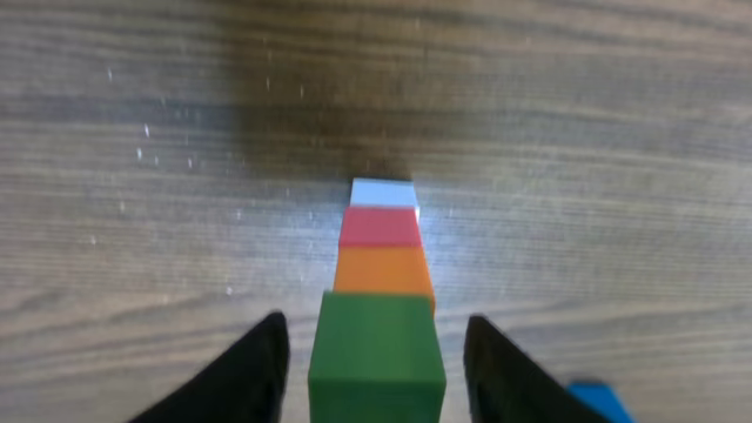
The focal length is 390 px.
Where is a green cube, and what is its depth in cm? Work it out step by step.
Location: (377, 377)
Edge pixels: (311, 357), (441, 357)
Apparent span = 441 − 311 = 130 px
Physical span ≈ 2.5 cm
Distance = focal length × physical span ÷ apparent span = 390 × 2.5 ÷ 130 = 7.5 cm
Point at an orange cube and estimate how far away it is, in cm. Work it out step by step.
Location: (377, 269)
Edge pixels: (338, 260), (430, 280)
Apparent span = √((430 − 338)² + (280 − 260)²) = 94 px
Physical span ≈ 2.6 cm
Distance = focal length × physical span ÷ apparent span = 390 × 2.6 ÷ 94 = 10.8 cm
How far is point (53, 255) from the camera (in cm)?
17.8
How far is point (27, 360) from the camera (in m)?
0.204
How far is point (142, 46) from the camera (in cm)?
14.2
